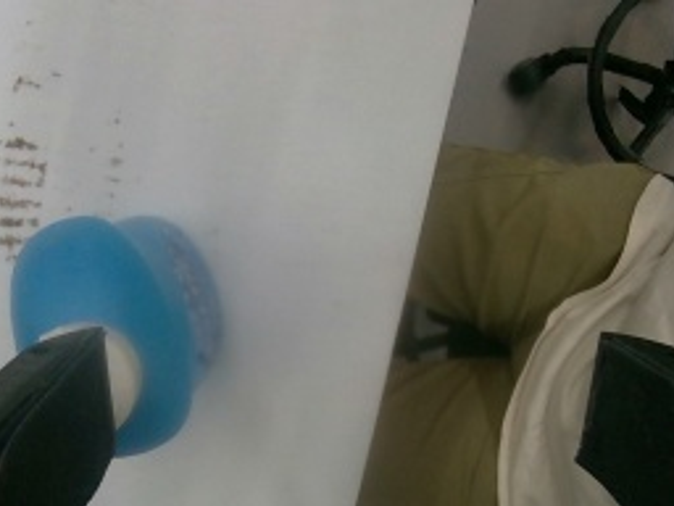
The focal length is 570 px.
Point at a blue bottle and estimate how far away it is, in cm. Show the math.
Position in the image: (117, 278)
Endpoints: (44, 229), (192, 389)
Size in pixels = √((192 − 44)² + (389 − 229)²) = 218 px
Actual size ≈ 7.4 cm
Distance = focal length × actual size / size in pixels = 570 × 7.4 / 218 = 19.3 cm
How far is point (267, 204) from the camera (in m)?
0.341
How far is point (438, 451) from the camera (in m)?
0.508
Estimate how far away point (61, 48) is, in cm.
32.1
